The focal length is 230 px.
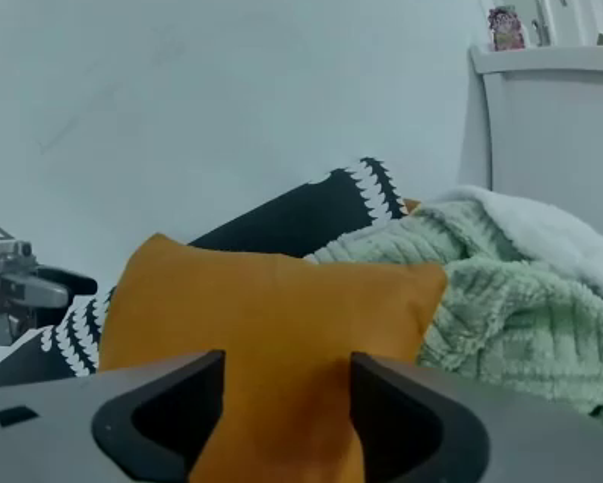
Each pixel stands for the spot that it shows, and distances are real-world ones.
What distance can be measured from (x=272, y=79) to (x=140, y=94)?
21.9cm

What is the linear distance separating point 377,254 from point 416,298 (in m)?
0.11

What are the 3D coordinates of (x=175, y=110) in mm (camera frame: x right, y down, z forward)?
(-200, -213, 309)

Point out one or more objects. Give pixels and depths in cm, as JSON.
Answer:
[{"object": "pillow", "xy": [257, 315], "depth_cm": 15.9}]

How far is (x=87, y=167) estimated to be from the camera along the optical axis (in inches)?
11.29

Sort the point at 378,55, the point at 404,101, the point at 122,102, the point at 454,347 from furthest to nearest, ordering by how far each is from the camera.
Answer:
the point at 404,101 > the point at 378,55 > the point at 122,102 > the point at 454,347

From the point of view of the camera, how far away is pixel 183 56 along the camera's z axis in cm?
28.0

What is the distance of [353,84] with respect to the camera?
38.4 cm

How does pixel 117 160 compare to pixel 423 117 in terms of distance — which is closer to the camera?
pixel 117 160

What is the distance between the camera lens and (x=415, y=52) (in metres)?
0.39

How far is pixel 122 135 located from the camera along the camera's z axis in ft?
0.96

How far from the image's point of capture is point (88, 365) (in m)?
0.31

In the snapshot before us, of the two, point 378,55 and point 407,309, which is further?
point 378,55

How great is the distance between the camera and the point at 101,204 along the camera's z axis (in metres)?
0.32

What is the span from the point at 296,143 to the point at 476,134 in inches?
20.79

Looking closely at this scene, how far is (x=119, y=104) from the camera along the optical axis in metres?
0.27

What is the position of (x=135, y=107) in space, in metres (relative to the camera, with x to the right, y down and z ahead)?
(-0.261, -0.217, 0.284)

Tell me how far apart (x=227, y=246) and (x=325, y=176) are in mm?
213
